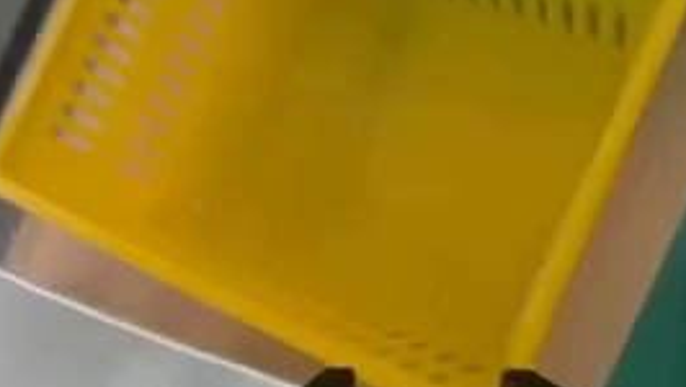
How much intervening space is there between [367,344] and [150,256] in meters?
0.059

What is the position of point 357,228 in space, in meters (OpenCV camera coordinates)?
(0.005, 0.011, 0.260)

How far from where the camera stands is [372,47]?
277 millimetres

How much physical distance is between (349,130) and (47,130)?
92mm

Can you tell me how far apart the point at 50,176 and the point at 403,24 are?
12.1 centimetres

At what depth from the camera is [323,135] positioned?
0.898 ft

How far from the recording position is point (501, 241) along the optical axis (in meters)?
0.242

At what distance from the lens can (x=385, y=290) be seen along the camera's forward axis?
25.1 centimetres

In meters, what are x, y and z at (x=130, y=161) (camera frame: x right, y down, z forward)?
(-0.069, -0.010, 0.273)

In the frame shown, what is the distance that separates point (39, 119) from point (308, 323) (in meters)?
0.108

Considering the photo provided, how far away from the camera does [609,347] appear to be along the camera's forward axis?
0.727ft

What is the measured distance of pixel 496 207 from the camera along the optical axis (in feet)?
0.807

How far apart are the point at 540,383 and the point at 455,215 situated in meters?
0.154

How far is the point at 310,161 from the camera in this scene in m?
0.273

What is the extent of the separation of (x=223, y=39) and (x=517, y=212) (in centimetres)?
11.6

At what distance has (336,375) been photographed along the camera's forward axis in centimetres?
10.1

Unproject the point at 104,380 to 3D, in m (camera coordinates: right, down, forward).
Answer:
(-0.068, 0.054, 0.237)

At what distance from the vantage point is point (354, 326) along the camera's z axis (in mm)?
229
